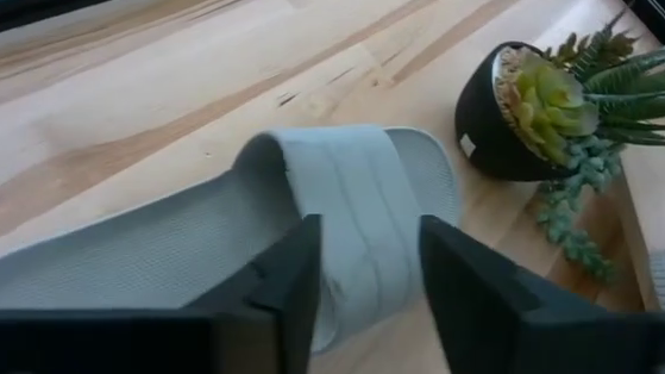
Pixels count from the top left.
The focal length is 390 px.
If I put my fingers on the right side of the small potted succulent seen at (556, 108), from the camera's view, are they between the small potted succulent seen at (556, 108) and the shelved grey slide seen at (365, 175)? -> No.
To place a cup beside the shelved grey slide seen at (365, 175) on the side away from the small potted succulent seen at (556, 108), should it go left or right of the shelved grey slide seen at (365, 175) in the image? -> Left.
